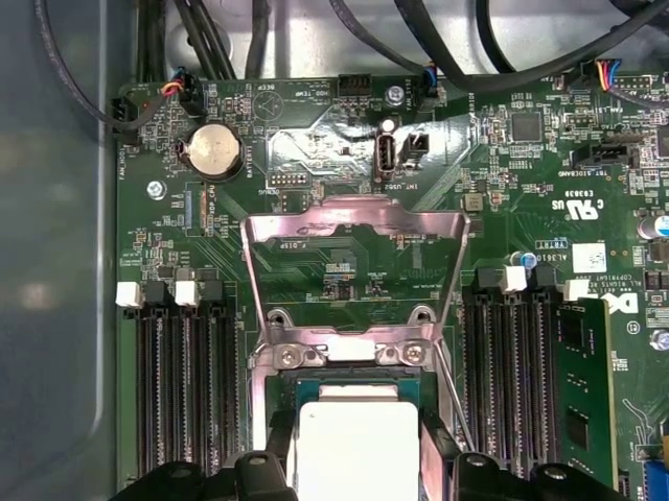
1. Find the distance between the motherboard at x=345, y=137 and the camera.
Roughly 16.3 cm.
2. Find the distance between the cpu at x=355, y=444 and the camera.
Roughly 14.6 cm.
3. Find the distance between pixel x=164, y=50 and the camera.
Roughly 18.3 cm.
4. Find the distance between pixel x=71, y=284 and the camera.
Roughly 13.7 cm.
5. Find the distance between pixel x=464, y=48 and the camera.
Roughly 17.8 cm.
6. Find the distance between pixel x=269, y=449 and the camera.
Roughly 12.0 cm.
